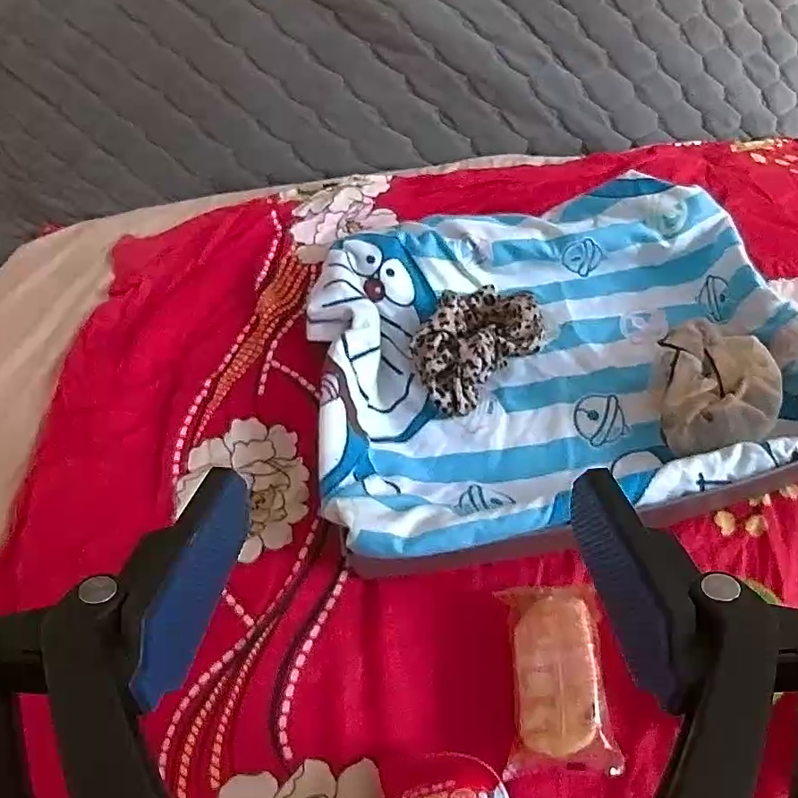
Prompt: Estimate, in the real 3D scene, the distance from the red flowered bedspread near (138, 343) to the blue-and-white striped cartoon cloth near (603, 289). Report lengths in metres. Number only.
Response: 0.370

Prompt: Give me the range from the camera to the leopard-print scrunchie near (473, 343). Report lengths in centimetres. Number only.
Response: 34.6

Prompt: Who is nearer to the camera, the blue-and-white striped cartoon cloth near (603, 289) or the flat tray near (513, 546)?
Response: flat tray

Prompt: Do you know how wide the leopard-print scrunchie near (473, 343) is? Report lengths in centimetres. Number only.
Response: 6.1

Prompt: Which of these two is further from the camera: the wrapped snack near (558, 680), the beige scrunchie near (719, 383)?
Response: beige scrunchie

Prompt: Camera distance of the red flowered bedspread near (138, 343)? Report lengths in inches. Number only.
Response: 15.9

